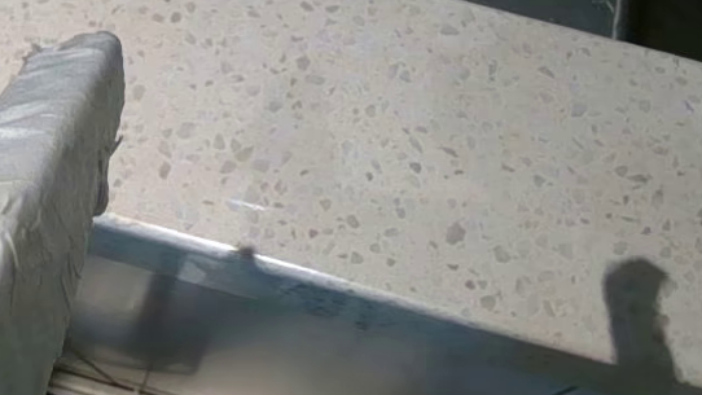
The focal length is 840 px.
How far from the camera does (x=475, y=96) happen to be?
0.794ft

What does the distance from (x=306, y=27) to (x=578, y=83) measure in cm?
8.3

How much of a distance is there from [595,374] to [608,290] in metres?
0.022

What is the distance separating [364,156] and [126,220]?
67 millimetres

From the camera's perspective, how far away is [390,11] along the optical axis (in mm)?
250

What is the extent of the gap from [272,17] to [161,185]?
0.203ft

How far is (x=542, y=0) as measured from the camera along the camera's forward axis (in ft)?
1.669

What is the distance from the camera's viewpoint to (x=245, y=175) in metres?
0.229

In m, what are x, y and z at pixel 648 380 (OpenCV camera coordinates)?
(0.076, 0.046, 0.219)

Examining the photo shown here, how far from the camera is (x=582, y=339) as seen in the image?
0.717ft

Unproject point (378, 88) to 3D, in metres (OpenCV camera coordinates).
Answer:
(0.008, -0.032, 0.241)

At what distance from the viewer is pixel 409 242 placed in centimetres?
22.5

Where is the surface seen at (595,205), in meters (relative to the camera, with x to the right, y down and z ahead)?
(0.068, 0.002, 0.232)

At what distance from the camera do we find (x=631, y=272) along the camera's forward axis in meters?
0.226

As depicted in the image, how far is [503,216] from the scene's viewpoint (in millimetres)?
229

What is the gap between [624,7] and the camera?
0.507m
